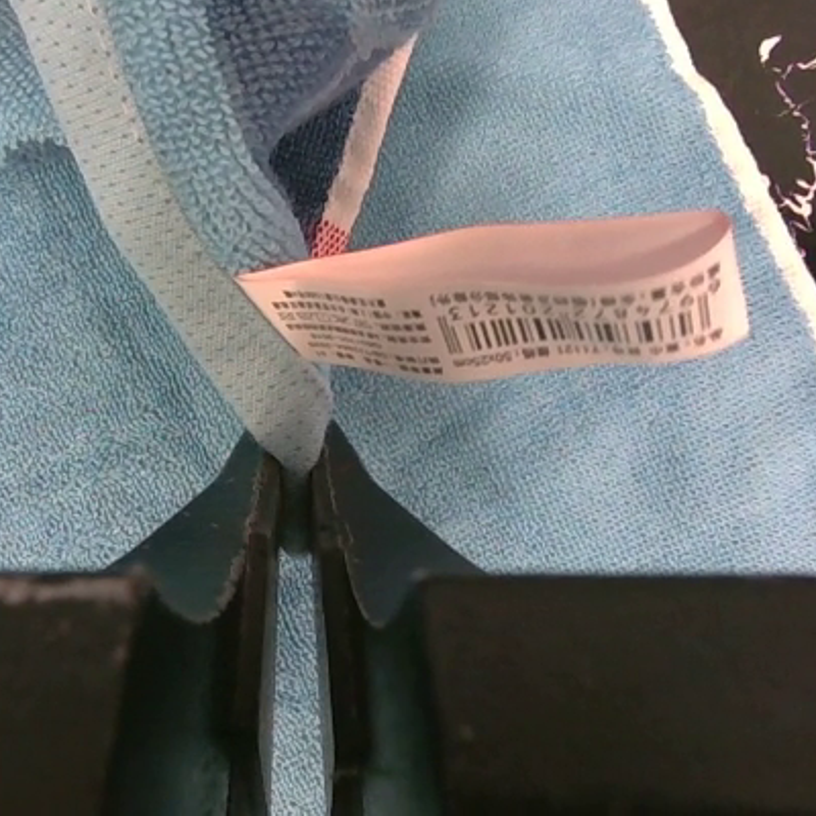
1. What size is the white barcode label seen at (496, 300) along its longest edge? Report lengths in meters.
0.058 meters
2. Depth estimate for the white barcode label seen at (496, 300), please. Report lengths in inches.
3.6 inches
